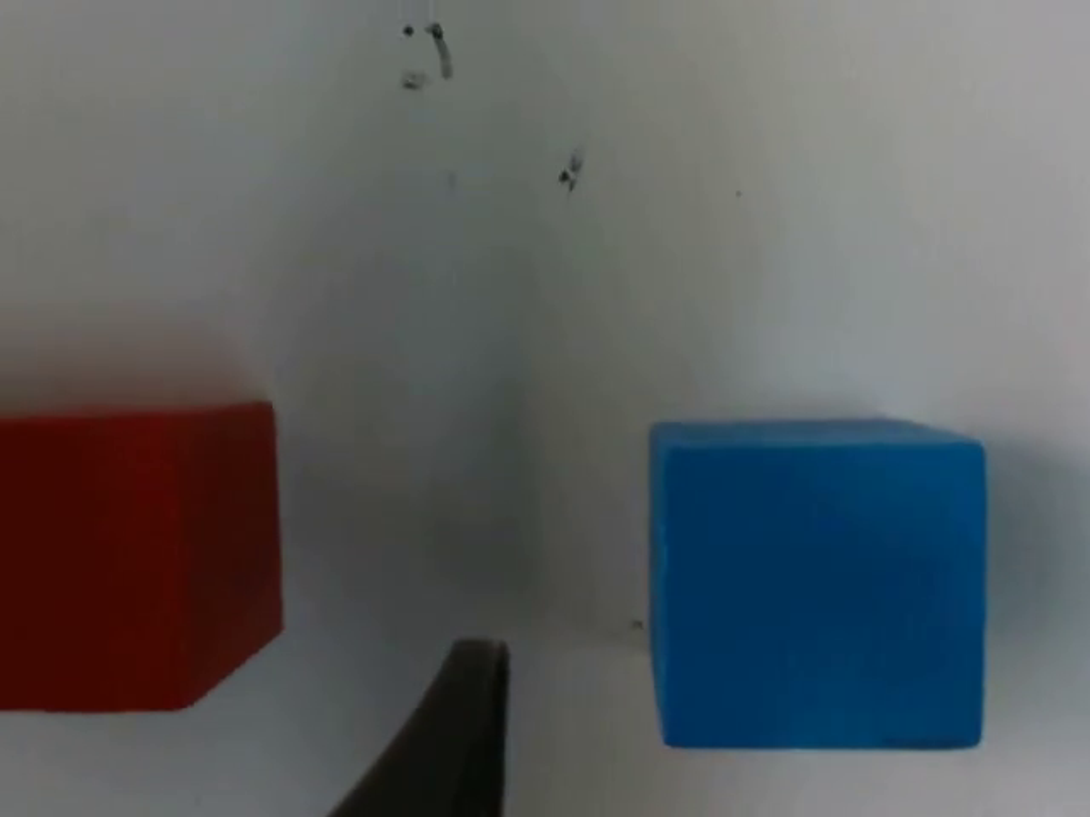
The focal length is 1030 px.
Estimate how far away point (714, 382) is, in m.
0.213
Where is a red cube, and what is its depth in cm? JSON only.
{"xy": [142, 519], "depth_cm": 16.9}
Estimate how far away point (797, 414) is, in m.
0.212
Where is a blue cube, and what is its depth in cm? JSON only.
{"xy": [820, 545], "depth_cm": 16.3}
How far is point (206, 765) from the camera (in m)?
0.223
